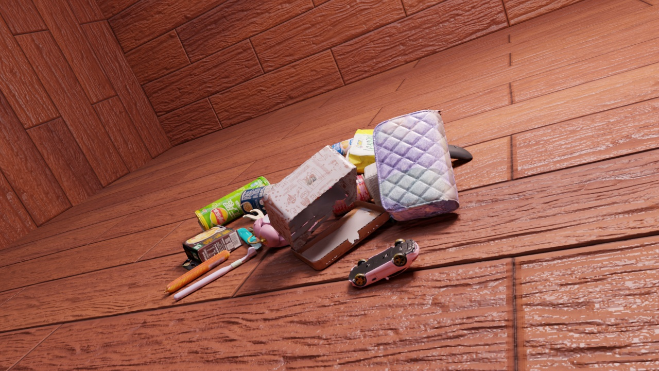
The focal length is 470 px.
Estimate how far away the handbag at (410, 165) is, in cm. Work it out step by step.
Edges: (403, 115), (424, 217)
Real size across the view ≈ 19.4 cm
Size in pixels = √((424 - 403)² + (217 - 115)²) = 104 px
Depth = focal length · real size / size in pixels = 470 · 19.4 / 104 = 87.7 cm
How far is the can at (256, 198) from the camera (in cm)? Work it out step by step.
Edges: (243, 213), (274, 184)
Real size across the view ≈ 11.0 cm
Size in pixels = √((274 - 243)² + (213 - 184)²) = 42 px
Depth = focal length · real size / size in pixels = 470 · 11.0 / 42 = 123.1 cm
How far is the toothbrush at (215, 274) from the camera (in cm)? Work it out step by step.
Edges: (173, 299), (256, 248)
Real size across the view ≈ 20.2 cm
Size in pixels = √((256 - 173)² + (299 - 248)²) = 97 px
Depth = focal length · real size / size in pixels = 470 · 20.2 / 97 = 97.9 cm
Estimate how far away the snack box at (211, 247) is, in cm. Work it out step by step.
Edges: (182, 265), (240, 240)
Real size across the view ≈ 15.0 cm
Size in pixels = √((240 - 182)² + (265 - 240)²) = 63 px
Depth = focal length · real size / size in pixels = 470 · 15.0 / 63 = 111.9 cm
